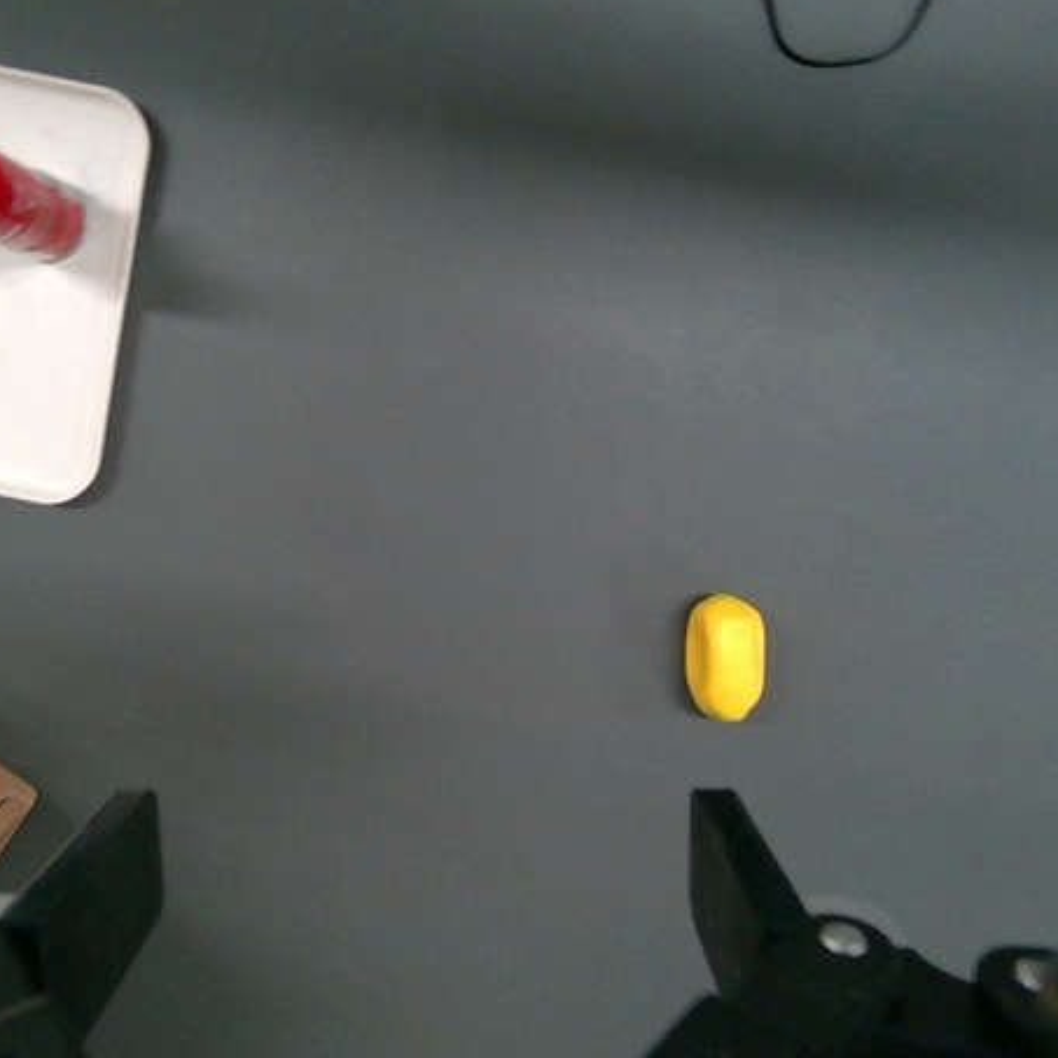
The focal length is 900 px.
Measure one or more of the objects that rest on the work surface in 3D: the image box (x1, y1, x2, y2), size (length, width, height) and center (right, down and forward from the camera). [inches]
1. yellow oval object: [684, 593, 766, 722]; [2.9, 1.8, 1.8]; [4.8, 3.1, 23.4] in

